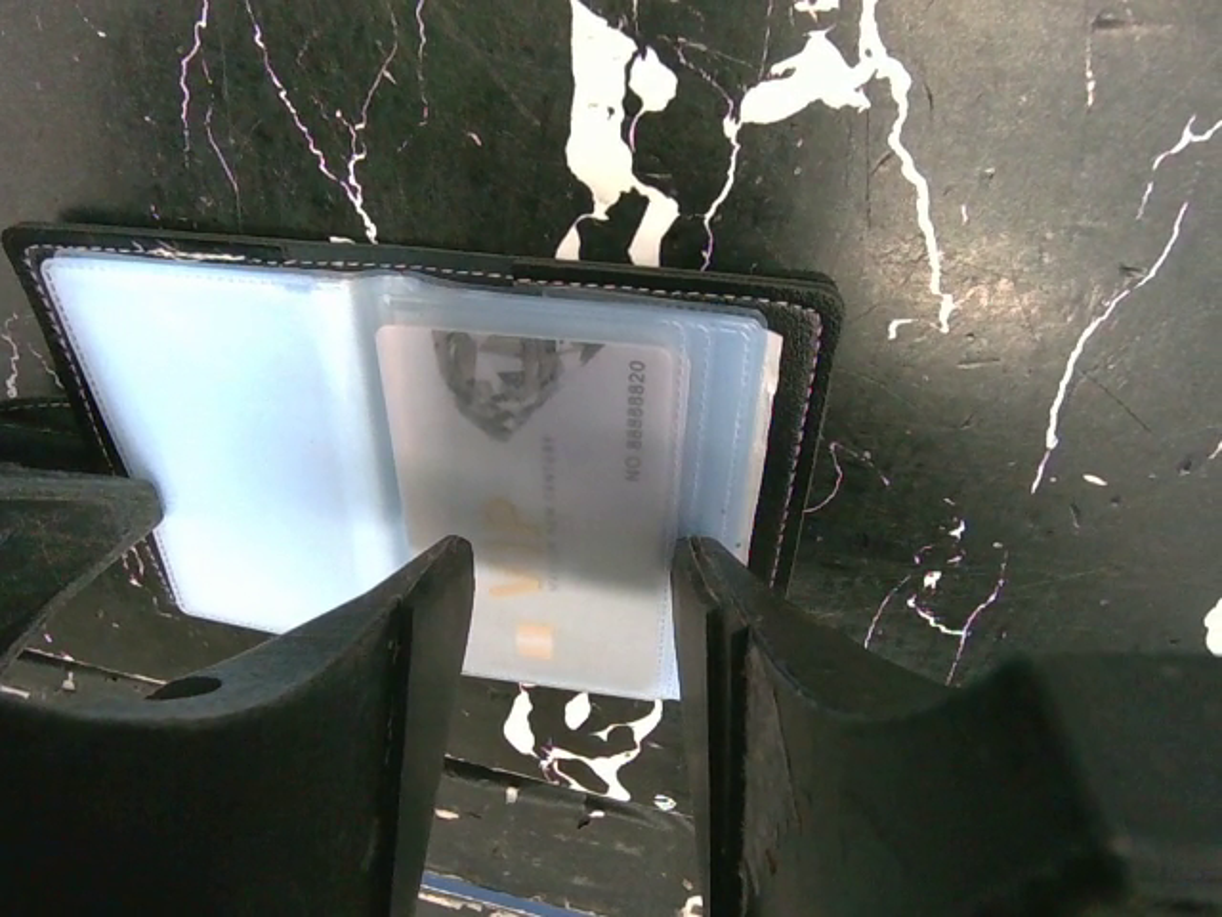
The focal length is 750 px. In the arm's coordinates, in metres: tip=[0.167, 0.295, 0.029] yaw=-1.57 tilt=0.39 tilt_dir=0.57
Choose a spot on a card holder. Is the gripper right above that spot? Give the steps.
Card holder: pixel (270, 396)
Where the gripper would land: (576, 537)
Error right in the image ≈ -0.063 m
Error up in the image ≈ 0.025 m
Image right, in the arm's axes = (cos(yaw), sin(yaw)) = (cos(-1.57), sin(-1.57)) = (0.001, -1.000)
Image up, in the arm's axes = (-sin(yaw), cos(yaw)) = (1.000, 0.001)
Move = error right · image right + error up · image up = -0.063 · (0.001, -1.000) + 0.025 · (1.000, 0.001) = (0.025, 0.063) m
New position = tip + move = (0.167, 0.295) + (0.025, 0.063) = (0.192, 0.358) m
Distance to move = √(0.025² + 0.063²) = 0.068 m
Lined up (within 0.02 m)? 0.068 ≥ 0.02, so no
